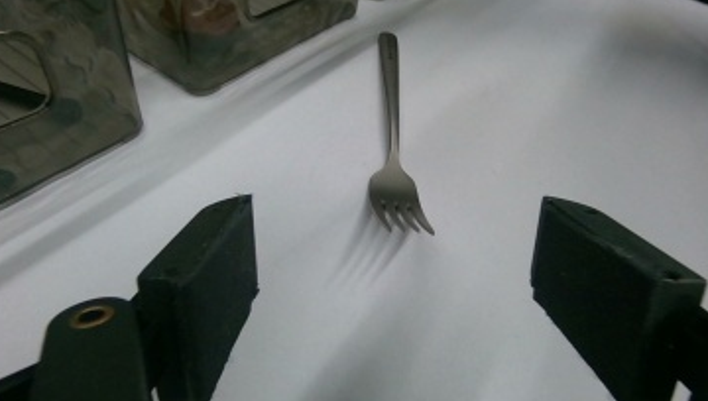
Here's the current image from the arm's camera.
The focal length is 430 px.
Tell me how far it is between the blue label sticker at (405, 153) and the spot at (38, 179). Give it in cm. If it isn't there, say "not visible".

not visible

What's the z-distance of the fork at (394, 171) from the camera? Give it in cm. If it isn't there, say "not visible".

about 20.8cm

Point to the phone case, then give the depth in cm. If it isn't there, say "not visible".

not visible

